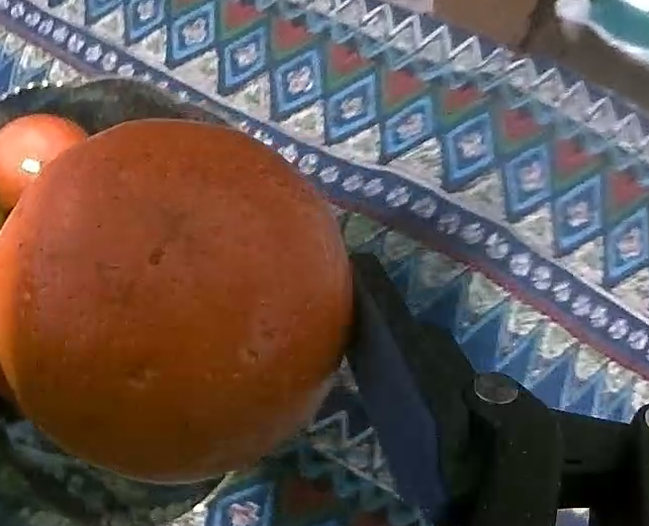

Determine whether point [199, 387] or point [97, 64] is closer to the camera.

point [199, 387]

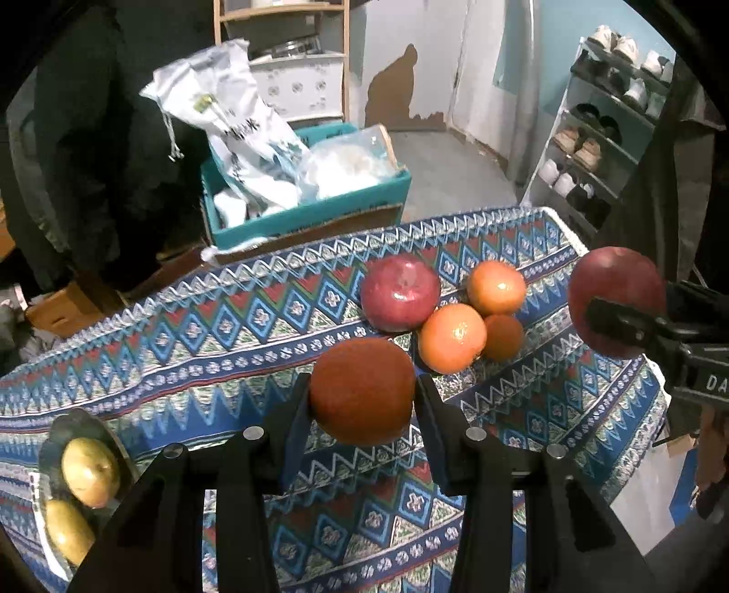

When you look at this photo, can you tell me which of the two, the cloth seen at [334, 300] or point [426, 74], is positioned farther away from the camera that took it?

point [426, 74]

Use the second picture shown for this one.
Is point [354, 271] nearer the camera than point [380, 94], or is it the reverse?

point [354, 271]

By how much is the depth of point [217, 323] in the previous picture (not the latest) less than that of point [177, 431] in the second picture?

84 mm

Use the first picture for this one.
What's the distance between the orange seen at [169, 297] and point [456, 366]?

about 44 mm

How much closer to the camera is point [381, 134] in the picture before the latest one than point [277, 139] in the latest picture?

124 mm

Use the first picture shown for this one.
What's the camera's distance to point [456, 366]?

about 92 mm

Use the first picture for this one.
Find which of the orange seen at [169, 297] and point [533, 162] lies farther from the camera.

point [533, 162]

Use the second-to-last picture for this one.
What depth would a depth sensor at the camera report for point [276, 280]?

about 100 mm

